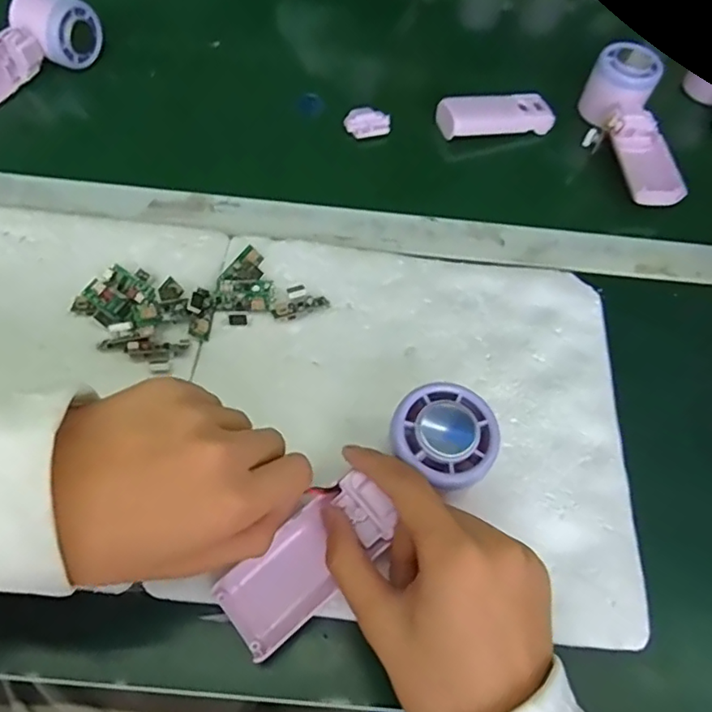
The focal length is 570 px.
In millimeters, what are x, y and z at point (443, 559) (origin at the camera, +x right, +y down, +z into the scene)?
(37, 85, 239)

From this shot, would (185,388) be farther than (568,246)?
No

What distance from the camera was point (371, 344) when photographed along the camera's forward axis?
38.0cm

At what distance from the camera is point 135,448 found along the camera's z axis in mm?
224

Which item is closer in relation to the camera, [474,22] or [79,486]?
[79,486]

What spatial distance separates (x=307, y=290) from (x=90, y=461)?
205 mm

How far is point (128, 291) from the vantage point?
383 mm

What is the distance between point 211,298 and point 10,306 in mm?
132

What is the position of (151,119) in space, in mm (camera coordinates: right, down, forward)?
(-221, -255, 614)

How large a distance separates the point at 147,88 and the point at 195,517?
542mm

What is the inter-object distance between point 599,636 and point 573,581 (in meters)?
0.03

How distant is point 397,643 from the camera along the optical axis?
0.803ft

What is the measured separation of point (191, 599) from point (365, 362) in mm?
171

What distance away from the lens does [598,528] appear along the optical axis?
327mm

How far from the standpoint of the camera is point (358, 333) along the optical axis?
0.38 metres

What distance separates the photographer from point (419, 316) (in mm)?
394

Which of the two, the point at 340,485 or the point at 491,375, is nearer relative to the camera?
the point at 340,485

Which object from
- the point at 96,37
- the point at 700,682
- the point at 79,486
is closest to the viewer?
the point at 79,486

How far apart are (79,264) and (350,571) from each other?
272mm

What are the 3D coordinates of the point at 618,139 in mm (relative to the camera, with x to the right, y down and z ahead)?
(229, -189, 497)

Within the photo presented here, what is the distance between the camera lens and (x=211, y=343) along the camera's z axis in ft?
1.23

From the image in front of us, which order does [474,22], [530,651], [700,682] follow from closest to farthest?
1. [530,651]
2. [700,682]
3. [474,22]

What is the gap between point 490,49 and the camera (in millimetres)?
731
